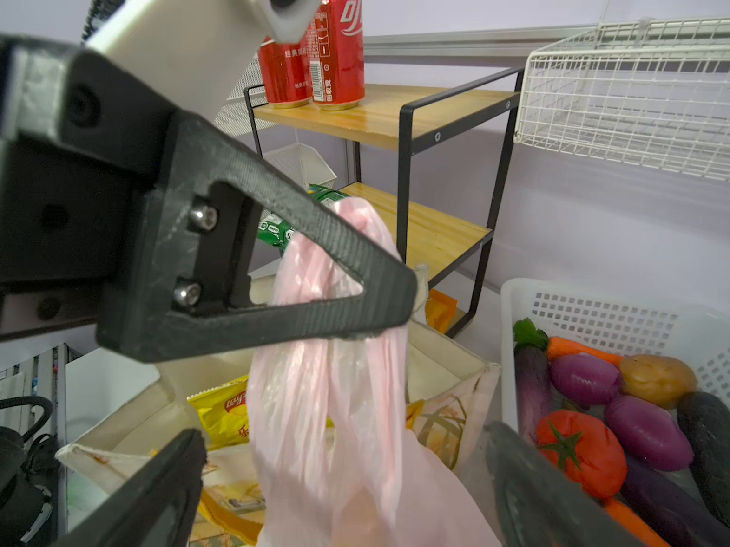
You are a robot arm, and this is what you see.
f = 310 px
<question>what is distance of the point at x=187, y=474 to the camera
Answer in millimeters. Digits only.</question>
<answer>84</answer>
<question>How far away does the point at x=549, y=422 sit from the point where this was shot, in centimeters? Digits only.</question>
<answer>36.8</answer>
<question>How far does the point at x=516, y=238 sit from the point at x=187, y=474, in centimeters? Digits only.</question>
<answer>60.9</answer>
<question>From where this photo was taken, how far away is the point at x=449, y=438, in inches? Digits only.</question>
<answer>12.2</answer>
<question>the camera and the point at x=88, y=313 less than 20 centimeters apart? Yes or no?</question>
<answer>yes</answer>
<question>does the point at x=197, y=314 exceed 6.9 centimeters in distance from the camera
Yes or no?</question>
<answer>yes</answer>
